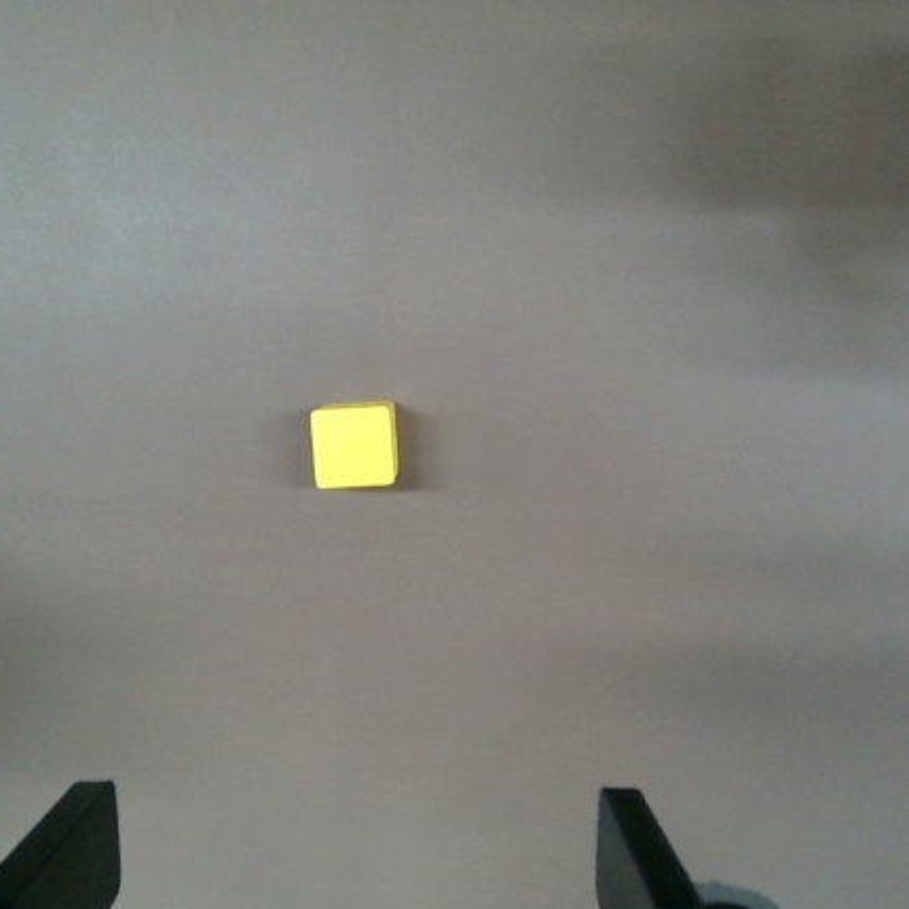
Q1. Tell me which way, left or right, the TCP should go for the yellow block @ (356, 453).
A1. left

Q2. in the cam frame, jaws up or down toward the yellow block @ (356, 453)
A2. up

Q3. Does the TCP fall short of the yellow block @ (356, 453) after 26 cm along its heading?
A3. Yep

